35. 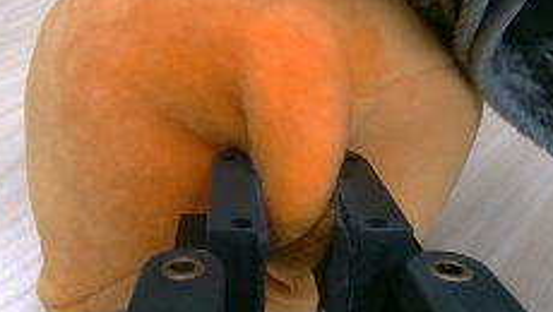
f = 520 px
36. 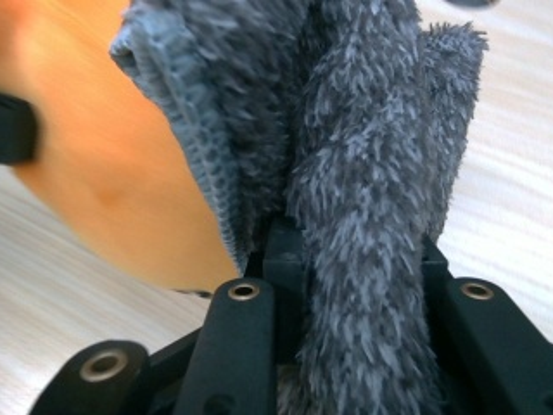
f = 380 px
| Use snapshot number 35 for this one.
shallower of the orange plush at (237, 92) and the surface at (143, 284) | the surface at (143, 284) |
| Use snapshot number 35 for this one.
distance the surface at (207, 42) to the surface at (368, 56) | 3 cm |
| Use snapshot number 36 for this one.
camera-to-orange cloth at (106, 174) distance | 12 cm |
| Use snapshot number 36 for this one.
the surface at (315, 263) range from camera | 7 cm |
